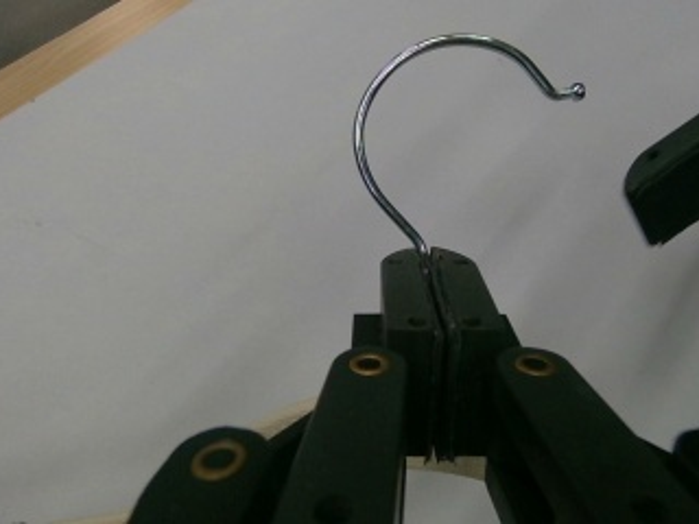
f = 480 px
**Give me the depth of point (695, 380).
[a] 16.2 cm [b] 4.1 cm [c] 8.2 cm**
[a]

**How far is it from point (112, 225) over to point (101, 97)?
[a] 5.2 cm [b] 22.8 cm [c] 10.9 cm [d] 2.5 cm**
[c]

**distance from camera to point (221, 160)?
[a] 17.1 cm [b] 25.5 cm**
[b]

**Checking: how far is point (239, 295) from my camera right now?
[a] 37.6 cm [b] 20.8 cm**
[b]

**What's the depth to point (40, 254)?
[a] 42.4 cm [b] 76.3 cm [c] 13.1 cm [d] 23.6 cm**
[d]

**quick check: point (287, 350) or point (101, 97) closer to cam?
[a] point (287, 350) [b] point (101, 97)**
[a]

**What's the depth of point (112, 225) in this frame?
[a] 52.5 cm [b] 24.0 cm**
[b]

